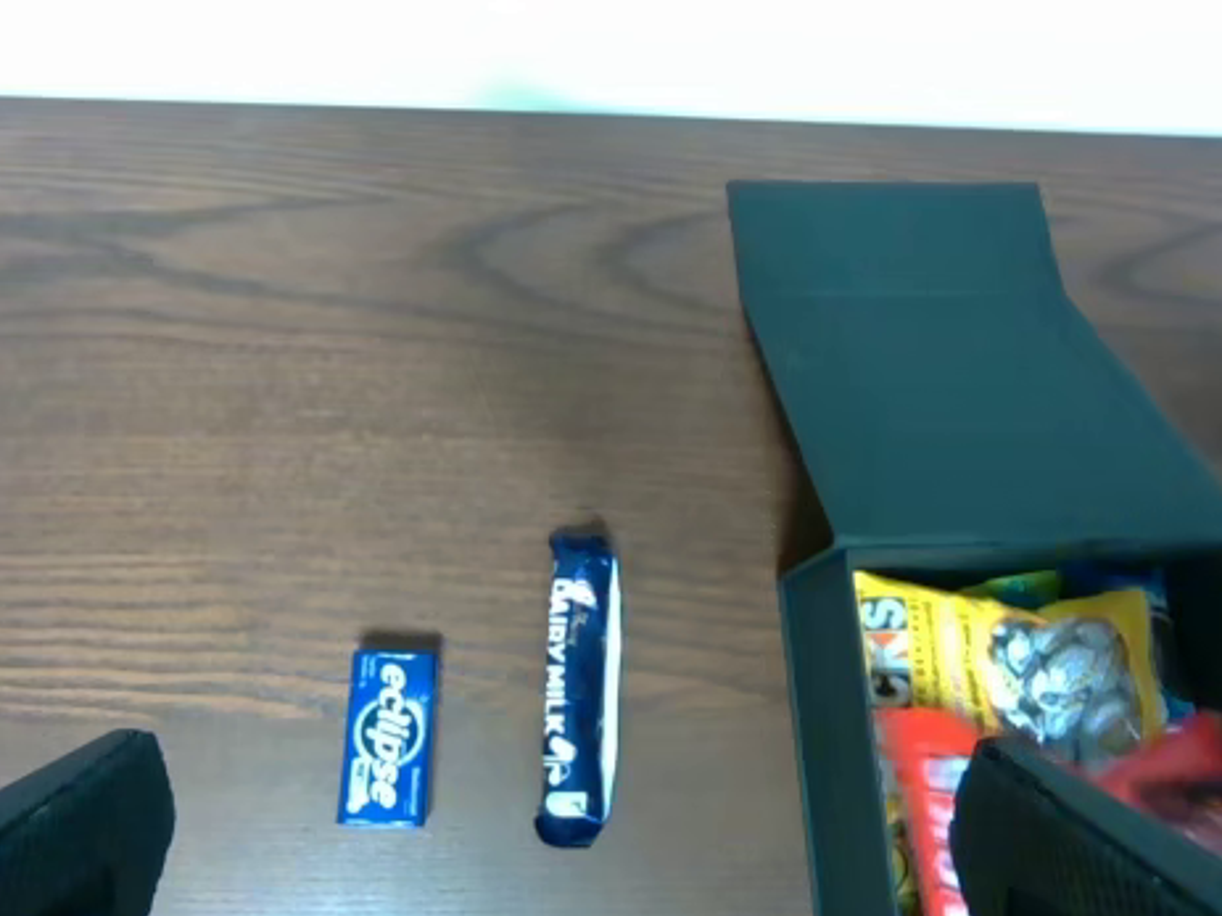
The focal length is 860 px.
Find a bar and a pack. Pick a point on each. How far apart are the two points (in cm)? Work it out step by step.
Bar: at (581, 671), depth ≈ 40.3 cm
Pack: at (394, 732), depth ≈ 39.0 cm
Gap across the image ≈ 8.9 cm
Depth gap = 40.3 − 39.0 = 1.3 cm
Distance = √(gap across the image² + depth gap²) = √(8.9² + 1.3²) = 9.0 cm
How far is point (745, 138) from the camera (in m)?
0.528
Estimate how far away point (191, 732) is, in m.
0.405
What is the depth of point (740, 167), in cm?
52.1
